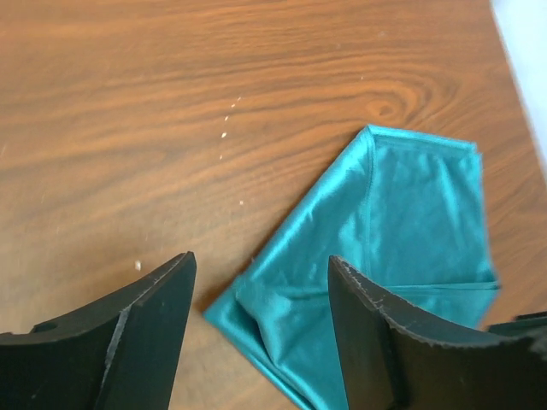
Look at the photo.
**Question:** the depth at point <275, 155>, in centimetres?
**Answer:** Point <275, 155> sits about 28 centimetres away.

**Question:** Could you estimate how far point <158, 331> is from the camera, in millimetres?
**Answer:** The depth is 102 millimetres.

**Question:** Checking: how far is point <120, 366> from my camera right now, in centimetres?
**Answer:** About 8 centimetres from the camera.

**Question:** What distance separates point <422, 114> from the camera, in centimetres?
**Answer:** 36 centimetres, roughly.

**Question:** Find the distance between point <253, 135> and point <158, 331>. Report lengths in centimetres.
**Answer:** It comes to 20 centimetres.

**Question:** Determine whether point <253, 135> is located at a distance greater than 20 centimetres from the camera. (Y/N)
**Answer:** Y.

